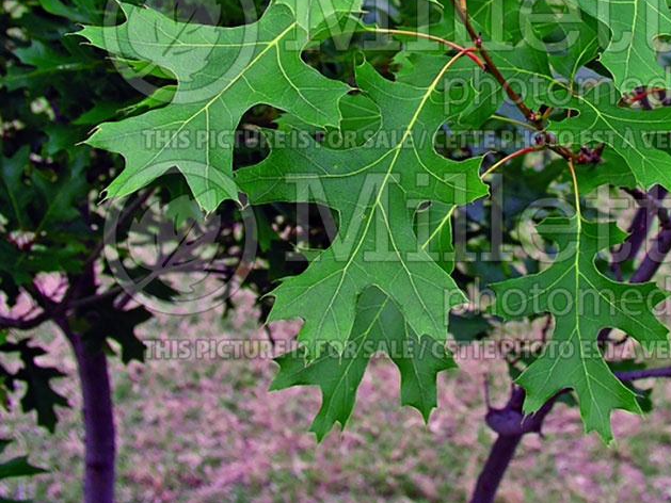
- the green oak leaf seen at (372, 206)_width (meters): 0.114
